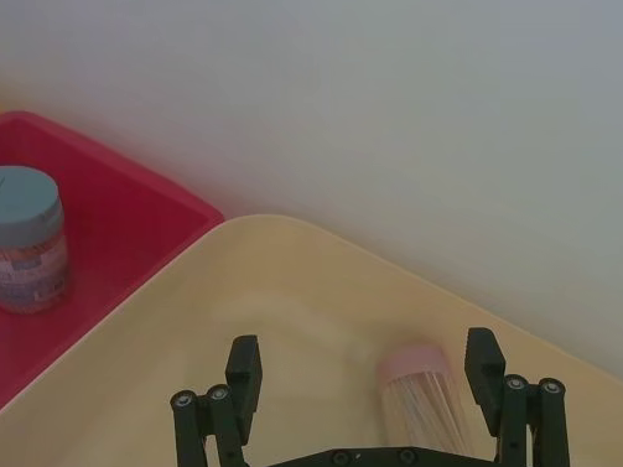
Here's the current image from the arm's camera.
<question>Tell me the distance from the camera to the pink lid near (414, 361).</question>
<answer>0.316 m</answer>
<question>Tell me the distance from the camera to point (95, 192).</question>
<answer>0.343 m</answer>
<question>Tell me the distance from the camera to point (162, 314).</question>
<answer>0.277 m</answer>
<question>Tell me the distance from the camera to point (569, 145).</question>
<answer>0.237 m</answer>
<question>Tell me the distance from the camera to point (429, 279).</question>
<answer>0.323 m</answer>
